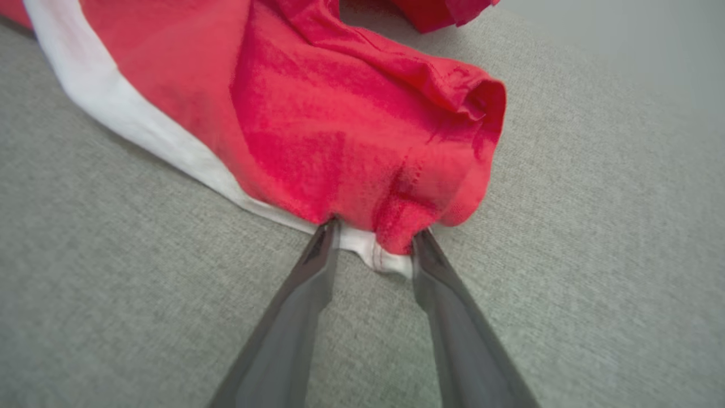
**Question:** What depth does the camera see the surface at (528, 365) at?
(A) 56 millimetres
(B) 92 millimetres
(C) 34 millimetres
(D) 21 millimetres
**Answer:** (B)

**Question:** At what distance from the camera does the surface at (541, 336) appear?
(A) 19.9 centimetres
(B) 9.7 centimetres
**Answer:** (B)

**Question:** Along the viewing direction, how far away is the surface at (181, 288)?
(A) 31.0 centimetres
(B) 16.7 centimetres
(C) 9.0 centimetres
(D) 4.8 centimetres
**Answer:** (C)

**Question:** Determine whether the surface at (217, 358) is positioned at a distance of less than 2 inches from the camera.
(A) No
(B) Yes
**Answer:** (A)

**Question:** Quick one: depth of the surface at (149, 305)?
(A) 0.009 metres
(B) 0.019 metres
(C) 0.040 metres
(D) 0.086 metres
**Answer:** (D)

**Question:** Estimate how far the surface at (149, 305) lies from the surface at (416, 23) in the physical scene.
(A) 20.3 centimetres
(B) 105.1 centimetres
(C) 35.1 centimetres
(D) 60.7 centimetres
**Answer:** (A)

